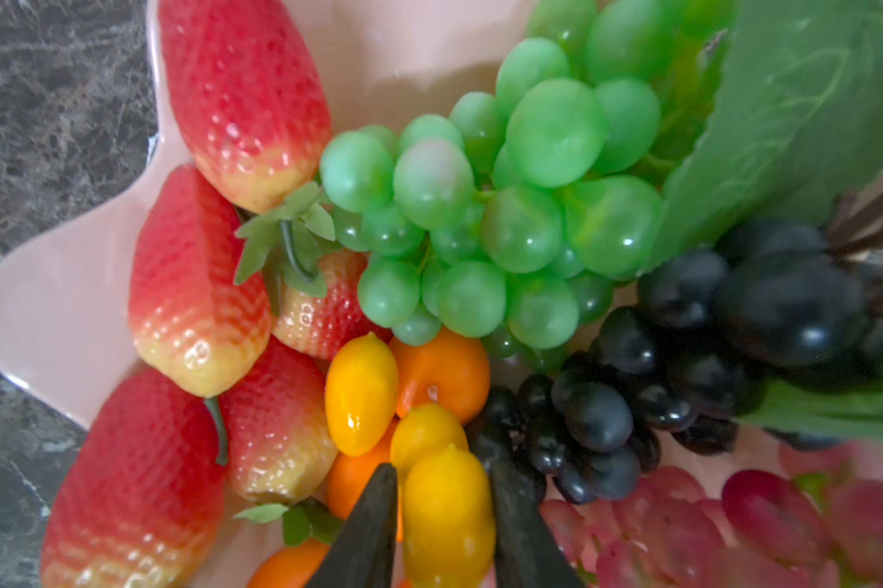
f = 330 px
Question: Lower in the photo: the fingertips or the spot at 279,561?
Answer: The spot at 279,561 is lower in the photo.

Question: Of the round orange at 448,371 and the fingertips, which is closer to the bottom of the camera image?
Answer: The fingertips are nearer the bottom of the camera image than the round orange at 448,371.

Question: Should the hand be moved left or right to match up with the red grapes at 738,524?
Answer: I'd say right.

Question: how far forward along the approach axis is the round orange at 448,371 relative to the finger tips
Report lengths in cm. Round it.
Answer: About 3 centimeters along the axis.

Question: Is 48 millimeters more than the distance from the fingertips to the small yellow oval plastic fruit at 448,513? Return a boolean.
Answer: True

